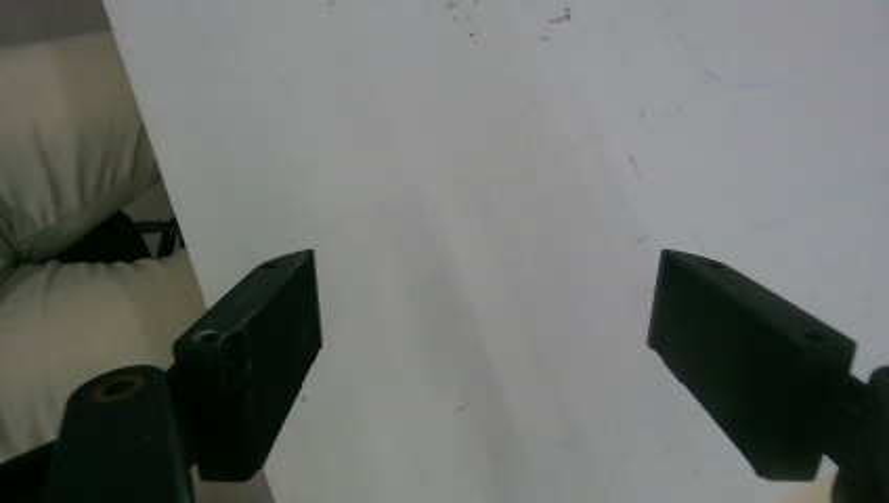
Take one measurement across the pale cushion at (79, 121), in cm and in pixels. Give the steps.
True size ≈ 18.4 cm
Edge pixels: (79, 36), (79, 235)
Size in the image = 235 - 36 = 199 px
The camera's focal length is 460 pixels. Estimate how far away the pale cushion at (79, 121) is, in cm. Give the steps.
Depth = focal length * true size / size in the image = 460 * 18.4 / 199 = 42.5 cm
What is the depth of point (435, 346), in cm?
22.9
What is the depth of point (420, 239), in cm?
23.8
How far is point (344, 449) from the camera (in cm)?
22.0
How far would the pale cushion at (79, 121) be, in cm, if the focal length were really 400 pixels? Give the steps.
Depth = focal length * true size / size in the image = 400 * 18.4 / 199 = 37.0 cm
